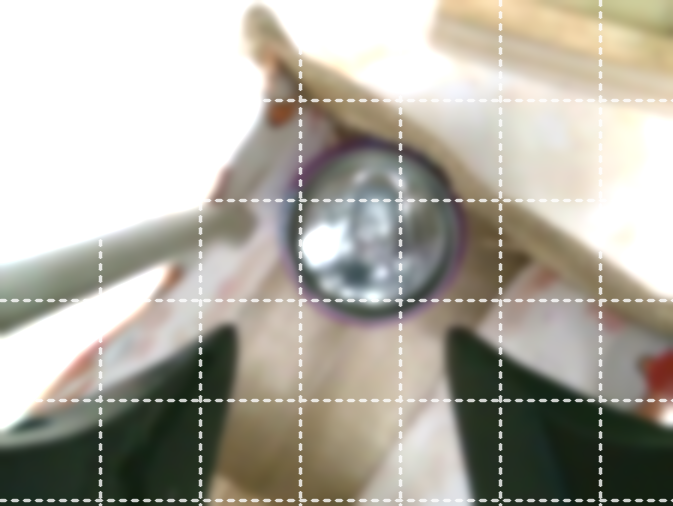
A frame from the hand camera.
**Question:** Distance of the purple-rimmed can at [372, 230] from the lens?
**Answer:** The scene depth at the purple-rimmed can at [372, 230] is 5.9 in.

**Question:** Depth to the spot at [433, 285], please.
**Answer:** In this image, the depth of the spot at [433, 285] is roughly 5.9 in.

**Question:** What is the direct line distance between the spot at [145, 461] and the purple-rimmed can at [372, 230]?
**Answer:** The real-world distance between the spot at [145, 461] and the purple-rimmed can at [372, 230] is approximately 3.6 in.

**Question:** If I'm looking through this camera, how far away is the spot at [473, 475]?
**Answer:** The photo places the spot at [473, 475] at a depth of 4.3 in.

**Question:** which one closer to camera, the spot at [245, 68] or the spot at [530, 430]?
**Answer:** Of the two, the spot at [245, 68] and the spot at [530, 430], the one nearest the camera is the spot at [530, 430].

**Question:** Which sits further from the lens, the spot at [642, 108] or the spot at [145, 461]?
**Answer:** Seen from the camera, of the spot at [145, 461] and the spot at [642, 108] the further one is the spot at [642, 108].

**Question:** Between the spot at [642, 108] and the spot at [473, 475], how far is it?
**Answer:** The spot at [642, 108] lies at a distance from the spot at [473, 475] of about 8.6 in.

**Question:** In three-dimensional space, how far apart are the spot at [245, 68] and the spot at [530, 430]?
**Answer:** From the spot at [245, 68] to the spot at [530, 430] it is 9.4 in.

